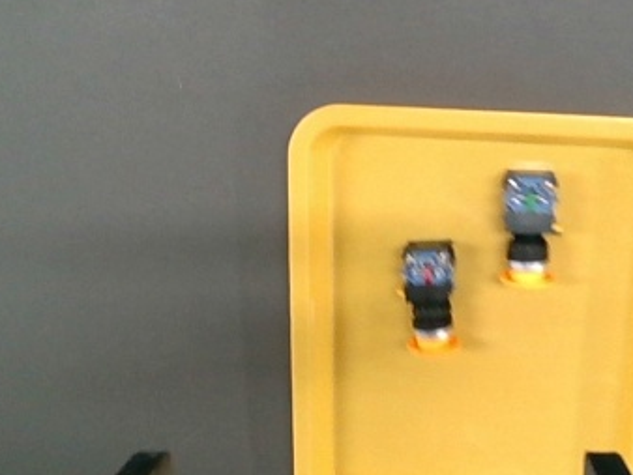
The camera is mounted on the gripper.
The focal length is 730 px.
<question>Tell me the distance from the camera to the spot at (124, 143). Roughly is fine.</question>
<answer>22 inches</answer>
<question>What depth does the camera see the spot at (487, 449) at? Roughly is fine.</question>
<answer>22 inches</answer>
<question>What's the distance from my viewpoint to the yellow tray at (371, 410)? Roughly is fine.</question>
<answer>22 inches</answer>
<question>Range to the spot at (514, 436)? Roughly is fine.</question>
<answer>22 inches</answer>
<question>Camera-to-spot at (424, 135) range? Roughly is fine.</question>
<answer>20 inches</answer>
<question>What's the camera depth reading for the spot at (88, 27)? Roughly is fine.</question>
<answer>22 inches</answer>
